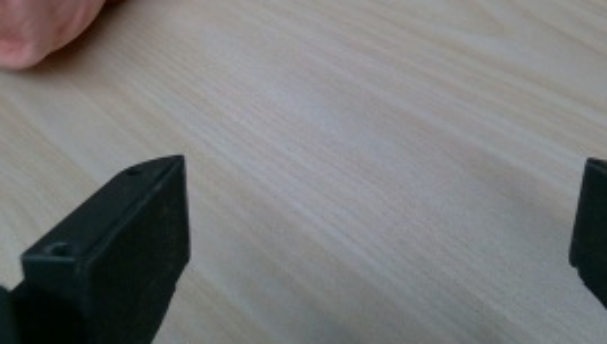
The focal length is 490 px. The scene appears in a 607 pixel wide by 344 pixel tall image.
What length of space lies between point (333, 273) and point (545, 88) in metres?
0.10

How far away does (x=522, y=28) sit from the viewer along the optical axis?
0.17 metres

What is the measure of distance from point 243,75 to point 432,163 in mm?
74

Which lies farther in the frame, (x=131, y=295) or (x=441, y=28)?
(x=441, y=28)

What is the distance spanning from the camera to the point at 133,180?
86mm

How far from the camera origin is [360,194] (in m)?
0.15

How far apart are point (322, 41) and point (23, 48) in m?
0.10

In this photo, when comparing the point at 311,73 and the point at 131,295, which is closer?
the point at 131,295

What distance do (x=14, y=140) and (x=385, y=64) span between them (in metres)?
0.13

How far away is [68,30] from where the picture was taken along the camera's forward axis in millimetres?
173

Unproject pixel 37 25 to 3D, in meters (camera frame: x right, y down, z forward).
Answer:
(-0.087, -0.048, 0.162)

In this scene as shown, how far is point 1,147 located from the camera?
171mm

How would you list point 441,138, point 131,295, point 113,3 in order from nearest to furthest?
point 131,295
point 441,138
point 113,3

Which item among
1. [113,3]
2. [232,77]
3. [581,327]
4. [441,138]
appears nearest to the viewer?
[581,327]

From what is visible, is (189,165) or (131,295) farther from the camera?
(189,165)

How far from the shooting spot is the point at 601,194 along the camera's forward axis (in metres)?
0.08

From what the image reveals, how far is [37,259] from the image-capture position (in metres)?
0.07

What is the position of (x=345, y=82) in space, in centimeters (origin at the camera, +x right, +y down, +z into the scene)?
(1.5, -3.2, 16.9)

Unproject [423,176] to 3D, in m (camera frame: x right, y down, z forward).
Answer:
(0.037, 0.001, 0.148)

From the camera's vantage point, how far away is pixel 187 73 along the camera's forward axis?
179 mm

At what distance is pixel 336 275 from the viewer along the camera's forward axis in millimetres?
137

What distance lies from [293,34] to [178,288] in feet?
0.33

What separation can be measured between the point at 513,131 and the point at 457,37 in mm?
44
